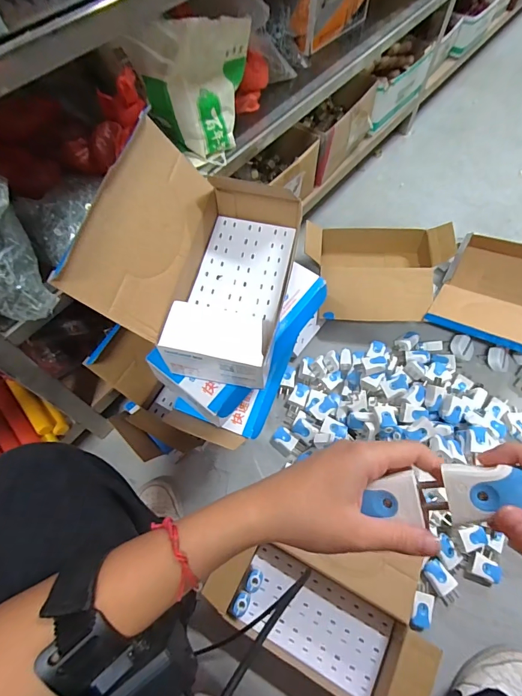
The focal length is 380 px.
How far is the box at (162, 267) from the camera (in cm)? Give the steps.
Opposite edges: (54, 272), (264, 383)
True span ~ 25.6 cm
Span in the image = sqrt((264 - 54)**2 + (383 - 272)**2) = 238 px
Distance = focal length * true span / span in the image = 380 * 25.6 / 238 = 40.9 cm
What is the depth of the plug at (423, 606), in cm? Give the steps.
Opposite edges: (422, 586), (414, 630)
True span ~ 6.5 cm
Span in the image = sqrt((422 - 414)**2 + (630 - 586)**2) = 45 px
Distance = focal length * true span / span in the image = 380 * 6.5 / 45 = 54.9 cm
